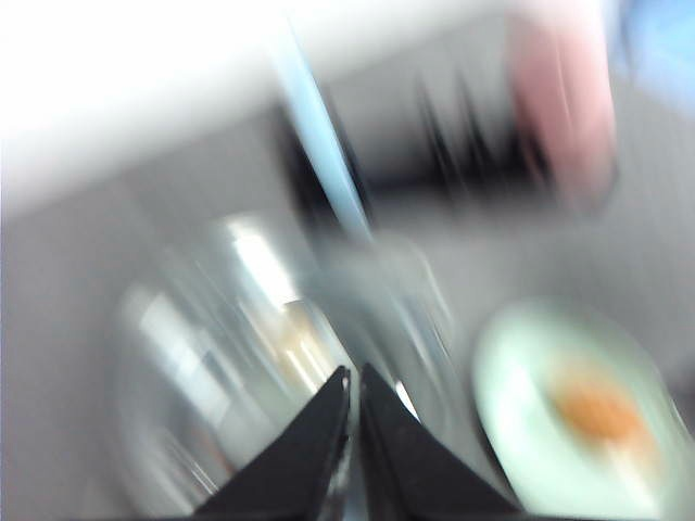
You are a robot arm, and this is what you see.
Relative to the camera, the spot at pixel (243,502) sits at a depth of 7.1 cm.
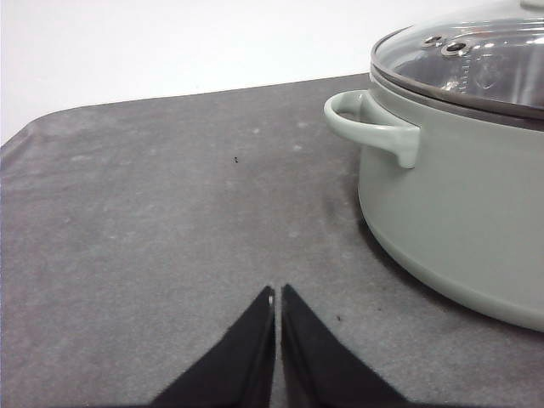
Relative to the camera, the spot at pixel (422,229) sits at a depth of 23.2 cm.
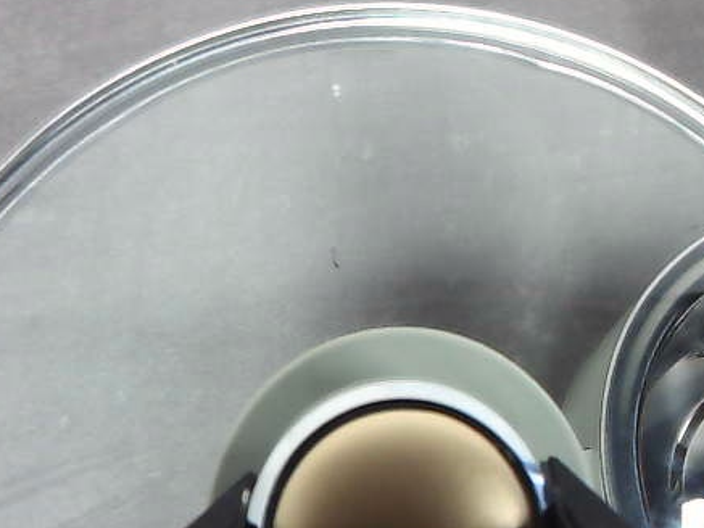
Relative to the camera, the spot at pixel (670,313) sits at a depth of 30.2 cm.
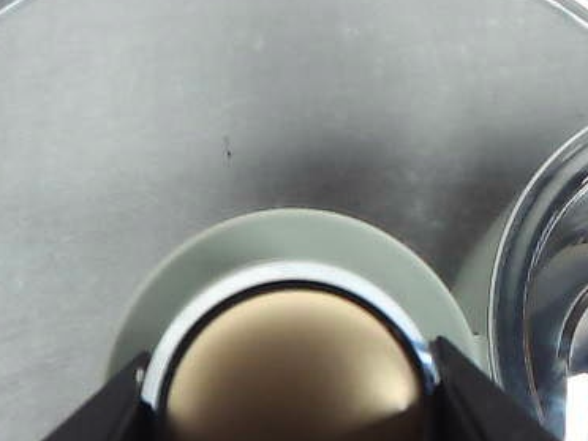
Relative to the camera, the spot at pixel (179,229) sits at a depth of 46.2 cm.
